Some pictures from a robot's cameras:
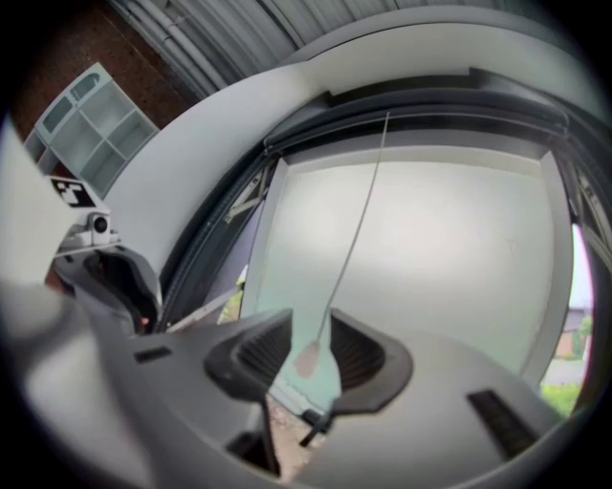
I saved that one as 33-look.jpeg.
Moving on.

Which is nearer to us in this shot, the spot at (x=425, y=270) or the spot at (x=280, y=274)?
The spot at (x=425, y=270).
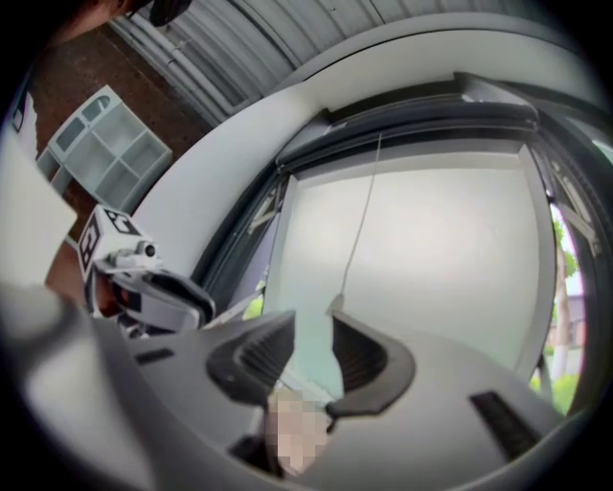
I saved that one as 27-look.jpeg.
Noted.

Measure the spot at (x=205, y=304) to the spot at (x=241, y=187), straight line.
49.5 centimetres.
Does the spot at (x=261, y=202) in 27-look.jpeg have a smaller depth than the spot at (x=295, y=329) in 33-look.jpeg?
No.
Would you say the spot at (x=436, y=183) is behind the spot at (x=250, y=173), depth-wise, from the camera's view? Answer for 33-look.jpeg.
No.
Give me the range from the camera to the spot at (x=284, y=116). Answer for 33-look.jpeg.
55.0 centimetres.
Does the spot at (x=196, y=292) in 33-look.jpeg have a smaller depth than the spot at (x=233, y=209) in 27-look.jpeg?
Yes.
